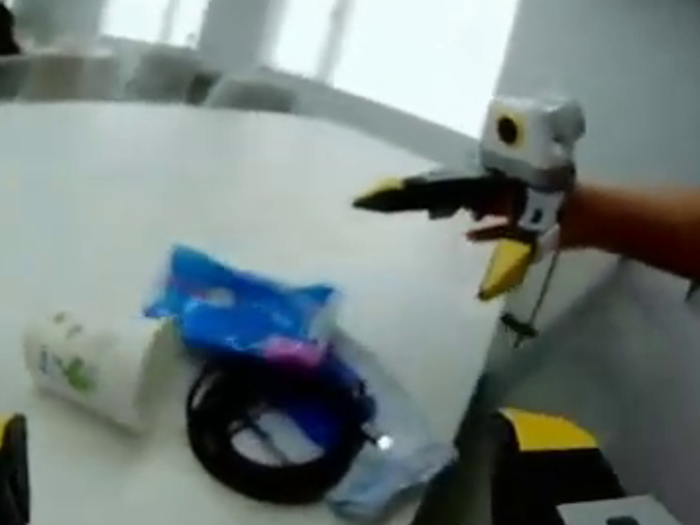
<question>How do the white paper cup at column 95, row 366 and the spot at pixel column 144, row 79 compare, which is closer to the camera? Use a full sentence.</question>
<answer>The white paper cup at column 95, row 366 and the spot at pixel column 144, row 79 differ in depth, and the closer of them is the white paper cup at column 95, row 366.</answer>
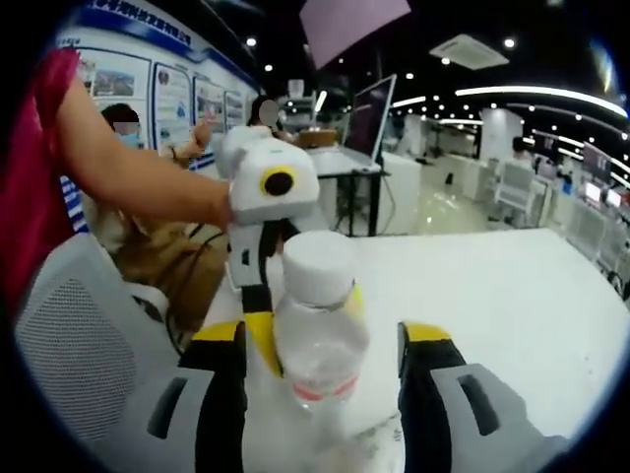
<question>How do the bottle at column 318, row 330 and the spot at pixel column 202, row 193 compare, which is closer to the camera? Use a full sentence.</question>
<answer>The bottle at column 318, row 330 and the spot at pixel column 202, row 193 differ in depth, and the closer of them is the bottle at column 318, row 330.</answer>
